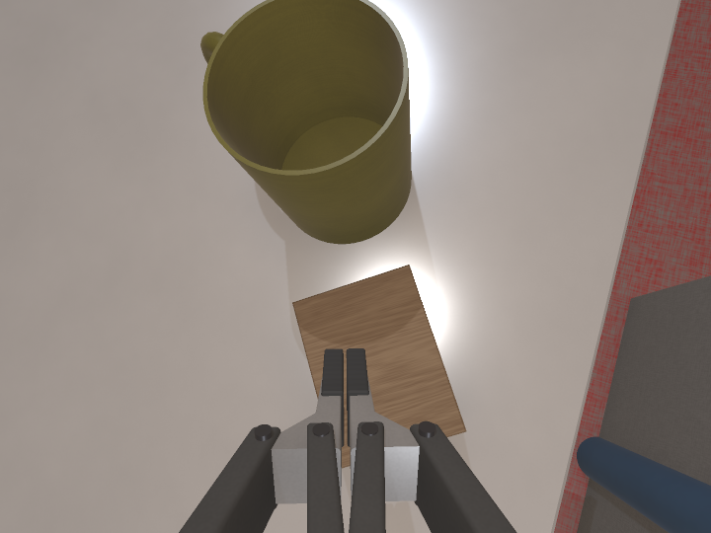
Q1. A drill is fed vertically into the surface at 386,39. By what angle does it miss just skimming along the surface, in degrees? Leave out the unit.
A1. 0

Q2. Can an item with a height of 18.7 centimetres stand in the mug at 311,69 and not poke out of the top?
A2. No.

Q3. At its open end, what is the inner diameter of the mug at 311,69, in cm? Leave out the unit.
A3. 7.9

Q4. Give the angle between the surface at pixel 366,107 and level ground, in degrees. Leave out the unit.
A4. 90

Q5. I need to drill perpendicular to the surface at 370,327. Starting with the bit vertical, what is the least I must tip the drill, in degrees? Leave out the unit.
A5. 0

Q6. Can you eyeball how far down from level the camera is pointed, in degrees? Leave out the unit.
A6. 75

